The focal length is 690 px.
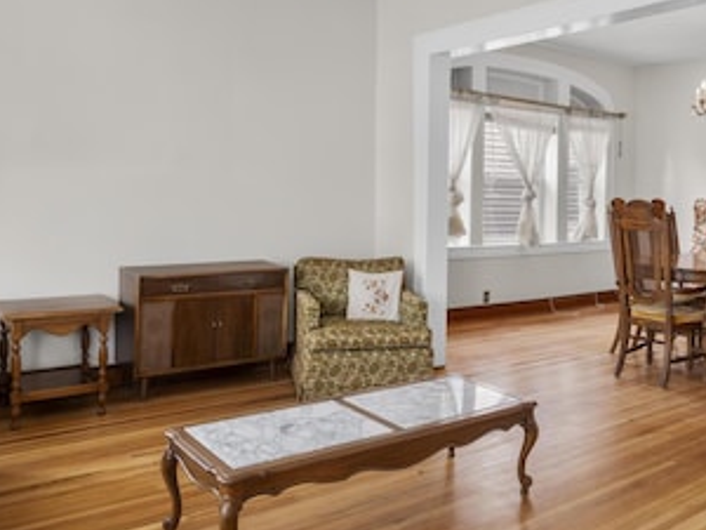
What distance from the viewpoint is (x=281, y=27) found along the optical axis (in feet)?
15.8

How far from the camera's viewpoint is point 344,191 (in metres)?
5.24

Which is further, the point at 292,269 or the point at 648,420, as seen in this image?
the point at 292,269

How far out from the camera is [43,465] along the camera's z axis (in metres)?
3.36

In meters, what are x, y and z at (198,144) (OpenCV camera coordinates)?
(-1.01, -0.81, 4.61)

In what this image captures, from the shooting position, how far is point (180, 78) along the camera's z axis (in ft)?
14.8

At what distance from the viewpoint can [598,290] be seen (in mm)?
7917

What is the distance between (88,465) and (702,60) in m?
7.17

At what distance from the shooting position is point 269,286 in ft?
14.8

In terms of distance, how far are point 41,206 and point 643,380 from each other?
4.01 meters

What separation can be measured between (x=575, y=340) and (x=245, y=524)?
156 inches

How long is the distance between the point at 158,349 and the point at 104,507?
1.37 m

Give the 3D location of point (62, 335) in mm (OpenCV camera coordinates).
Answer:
(-1658, 391, 4159)

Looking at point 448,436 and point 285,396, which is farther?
point 285,396

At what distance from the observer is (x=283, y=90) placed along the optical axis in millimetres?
4880

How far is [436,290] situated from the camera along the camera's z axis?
16.5ft

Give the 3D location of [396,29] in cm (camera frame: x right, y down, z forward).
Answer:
(34, -179, 505)

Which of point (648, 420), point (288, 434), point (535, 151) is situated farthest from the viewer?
point (535, 151)

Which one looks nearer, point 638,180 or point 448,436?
point 448,436

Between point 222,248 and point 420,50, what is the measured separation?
197cm

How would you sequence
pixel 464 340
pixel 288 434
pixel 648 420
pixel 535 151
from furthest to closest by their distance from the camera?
pixel 535 151
pixel 464 340
pixel 648 420
pixel 288 434

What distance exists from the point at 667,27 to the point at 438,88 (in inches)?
106

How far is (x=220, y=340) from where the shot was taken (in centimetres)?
439
